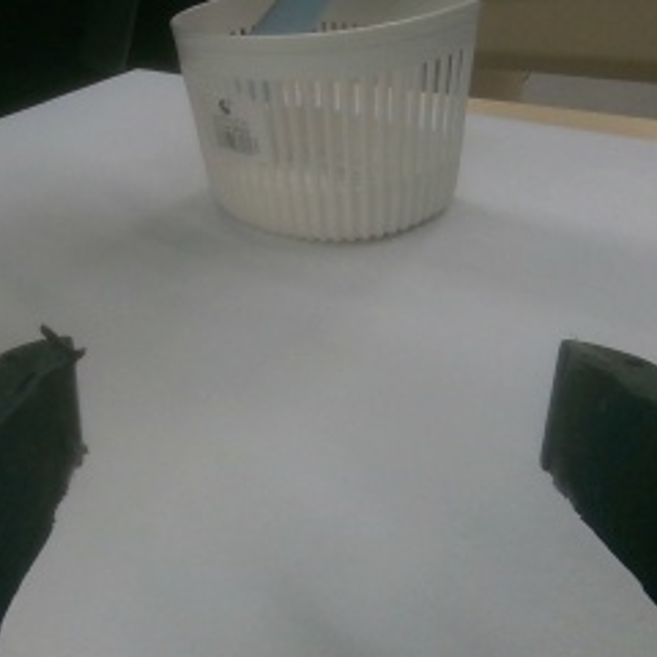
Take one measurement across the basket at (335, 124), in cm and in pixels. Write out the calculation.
True size: about 13.2 cm
Edge pixels: (195, 121), (464, 121)
Size in the image = 464 - 195 = 269 px
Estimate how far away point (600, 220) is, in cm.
29.2
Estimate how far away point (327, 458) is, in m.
0.195
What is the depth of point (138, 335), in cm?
25.8
